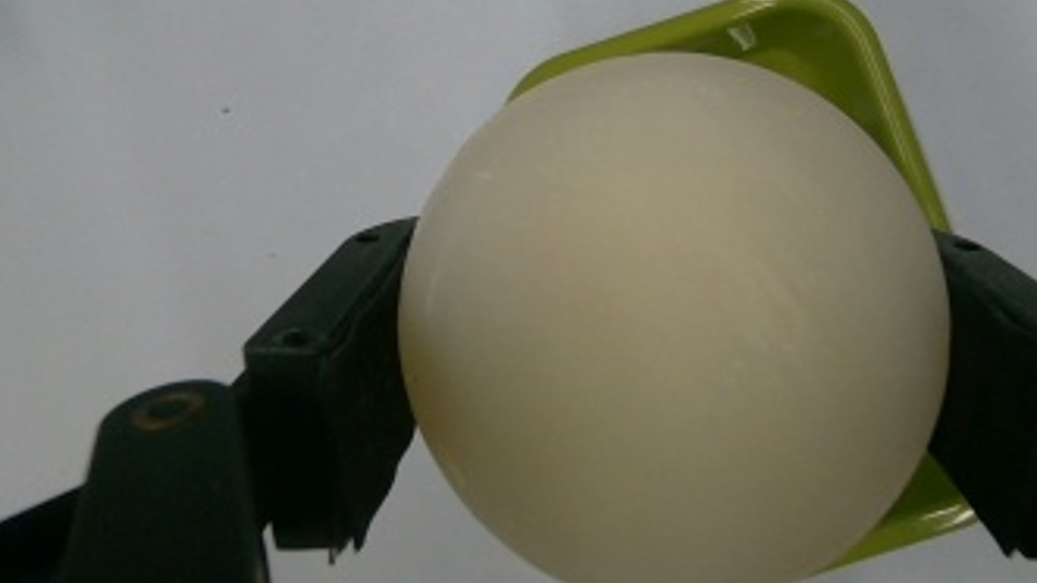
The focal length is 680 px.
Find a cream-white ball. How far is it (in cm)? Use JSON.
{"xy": [675, 305], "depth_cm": 7.0}
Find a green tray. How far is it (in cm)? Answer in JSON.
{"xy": [791, 29], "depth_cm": 16.8}
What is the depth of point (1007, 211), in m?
0.186
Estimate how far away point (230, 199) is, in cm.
20.2
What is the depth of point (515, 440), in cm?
7.3
